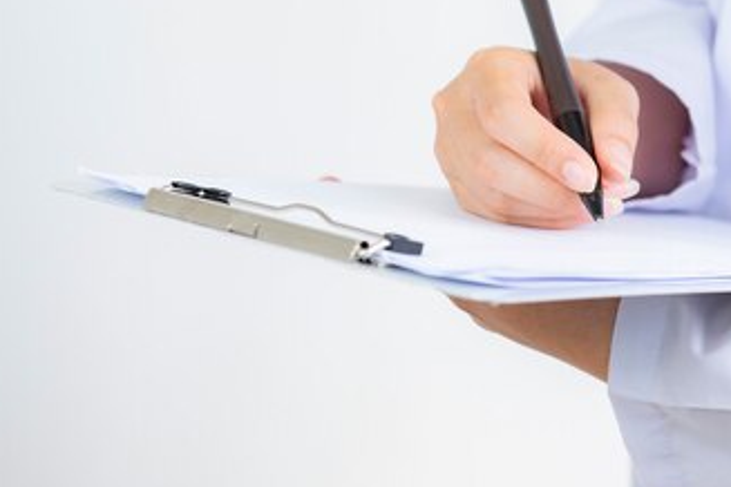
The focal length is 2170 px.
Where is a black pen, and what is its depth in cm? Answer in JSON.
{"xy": [555, 70], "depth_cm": 94.3}
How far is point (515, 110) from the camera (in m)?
0.910
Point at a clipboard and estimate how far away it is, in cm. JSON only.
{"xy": [497, 244], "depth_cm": 82.2}
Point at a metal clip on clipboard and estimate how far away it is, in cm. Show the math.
Pixel: (276, 224)
Edges: (146, 195), (419, 253)
Apparent span = √((419 − 146)² + (253 − 195)²) = 279 px
Real span ≈ 10.4 cm
Distance from the camera = focal length × real span / apparent span = 2170 × 10.4 / 279 = 80.9 cm
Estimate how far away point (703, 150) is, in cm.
107.8
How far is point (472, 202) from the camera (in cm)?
94.3
